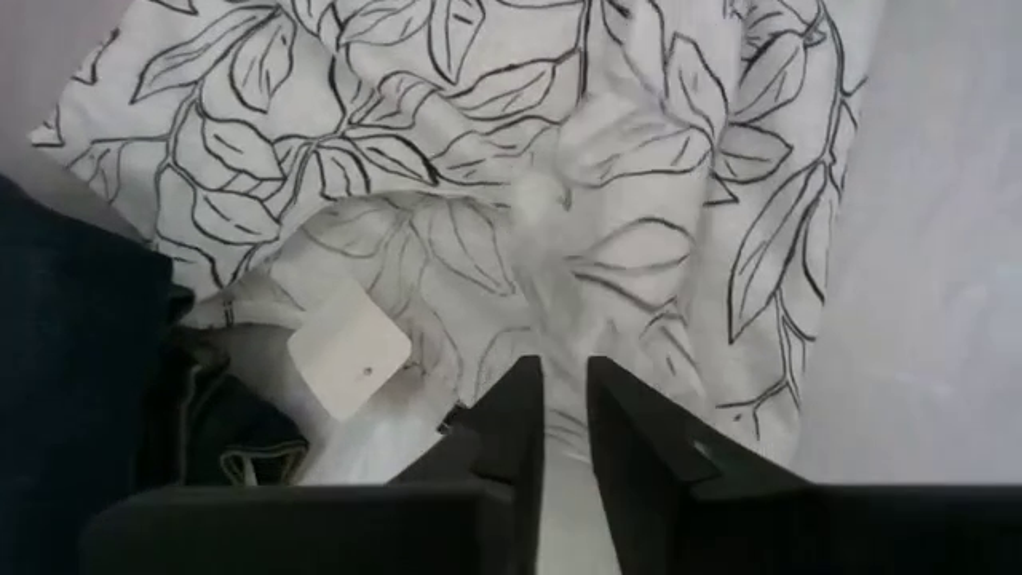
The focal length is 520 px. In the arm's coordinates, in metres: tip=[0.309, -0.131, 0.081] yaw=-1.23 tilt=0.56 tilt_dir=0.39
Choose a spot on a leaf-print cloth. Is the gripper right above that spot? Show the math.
Leaf-print cloth: at (313, 136)
Going straight down, the gripper lands at: (552, 391)
Error right in the picture ≈ -0.095 m
Error up in the picture ≈ 0.103 m
Picture right, in the arm's axes = (cos(yaw), sin(yaw)) = (cos(-1.23), sin(-1.23)) = (0.334, -0.942)
Picture up, in the arm's axes = (-sin(yaw), cos(yaw)) = (0.942, 0.334)
Move = error right · picture right + error up · picture up = -0.095 · (0.334, -0.942) + 0.103 · (0.942, 0.334) = (0.065, 0.124) m
Target = tip + move = (0.309, -0.131) + (0.065, 0.124) = (0.374, -0.007) m
Length of the move = √(0.065² + 0.124²) = 0.140 m
Lined up (within 0.02 m)? 0.140 ≥ 0.02, so no
